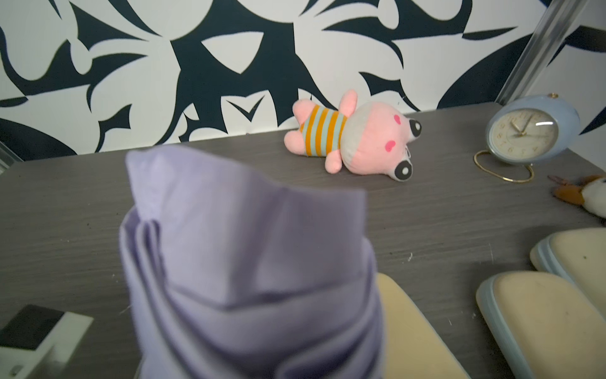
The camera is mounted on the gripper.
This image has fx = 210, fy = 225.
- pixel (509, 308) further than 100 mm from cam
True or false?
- true
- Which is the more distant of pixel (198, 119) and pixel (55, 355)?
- pixel (198, 119)
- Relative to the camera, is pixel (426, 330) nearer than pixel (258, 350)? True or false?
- false
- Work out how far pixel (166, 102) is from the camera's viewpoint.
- 458 mm
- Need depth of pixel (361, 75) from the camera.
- 453 mm
